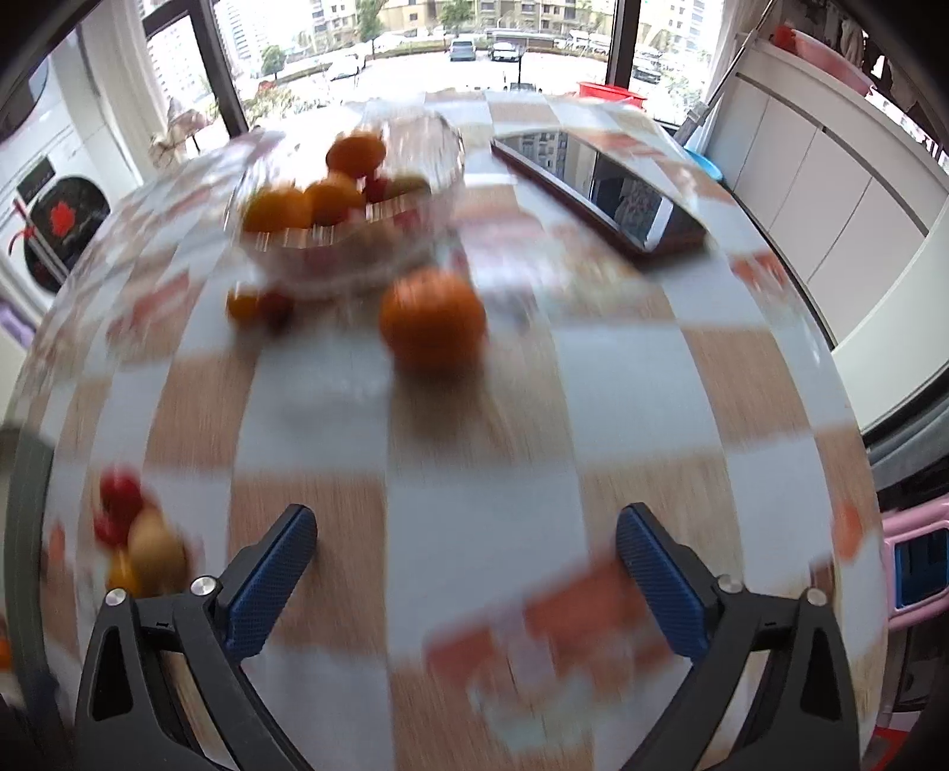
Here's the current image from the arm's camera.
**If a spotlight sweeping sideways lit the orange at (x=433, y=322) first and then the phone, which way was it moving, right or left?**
right

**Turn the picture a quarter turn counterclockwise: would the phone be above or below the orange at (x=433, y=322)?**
above

